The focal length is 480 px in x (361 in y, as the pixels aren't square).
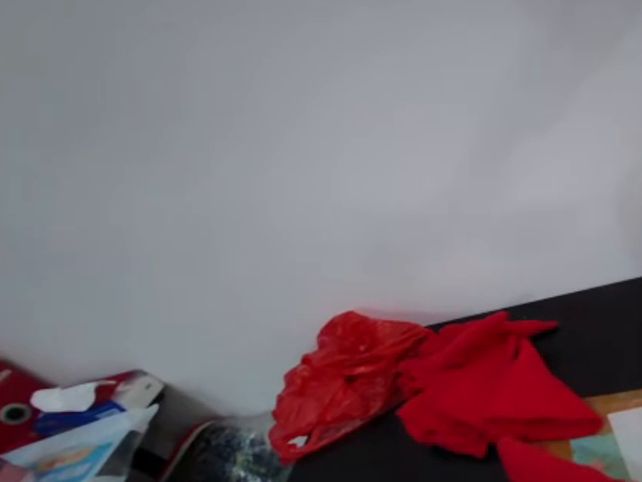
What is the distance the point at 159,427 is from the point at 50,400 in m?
0.202

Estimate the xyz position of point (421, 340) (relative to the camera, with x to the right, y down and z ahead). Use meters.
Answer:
(0.123, 0.170, 0.611)

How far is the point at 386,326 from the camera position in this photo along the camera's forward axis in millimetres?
661

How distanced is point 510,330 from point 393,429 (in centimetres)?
20.1

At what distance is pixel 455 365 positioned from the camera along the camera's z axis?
1.641ft

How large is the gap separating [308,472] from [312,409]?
4.15 inches

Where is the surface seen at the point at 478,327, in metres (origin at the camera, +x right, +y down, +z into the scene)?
(0.172, 0.132, 0.522)

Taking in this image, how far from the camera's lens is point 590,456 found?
35.3cm

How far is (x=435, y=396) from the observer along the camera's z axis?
47.1 centimetres

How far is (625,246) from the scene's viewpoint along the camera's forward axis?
55.0 cm

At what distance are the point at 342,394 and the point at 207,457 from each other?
0.464 m

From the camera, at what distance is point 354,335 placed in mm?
684

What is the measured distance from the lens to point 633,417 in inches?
14.40

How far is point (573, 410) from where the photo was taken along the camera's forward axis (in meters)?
0.388

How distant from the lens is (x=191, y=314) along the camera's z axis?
2.228 m

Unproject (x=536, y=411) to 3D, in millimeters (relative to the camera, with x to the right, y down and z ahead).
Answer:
(187, 209, 390)
